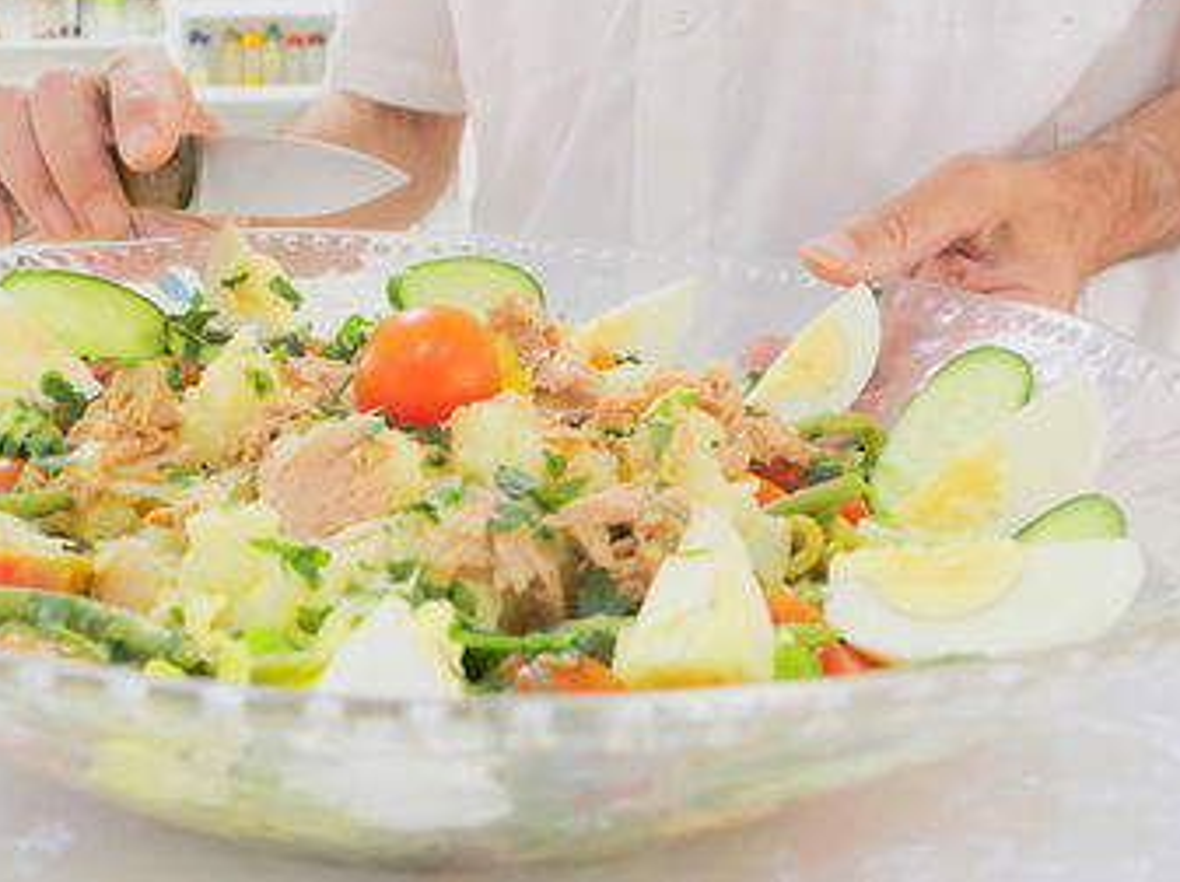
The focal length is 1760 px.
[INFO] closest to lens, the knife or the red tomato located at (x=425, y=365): the red tomato
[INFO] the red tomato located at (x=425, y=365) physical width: 3.2 cm
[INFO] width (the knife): 2.3 cm
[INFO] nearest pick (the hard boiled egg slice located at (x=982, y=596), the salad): the hard boiled egg slice
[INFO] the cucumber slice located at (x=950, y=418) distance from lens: 40.1 cm
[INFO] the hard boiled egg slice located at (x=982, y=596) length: 5.4 cm
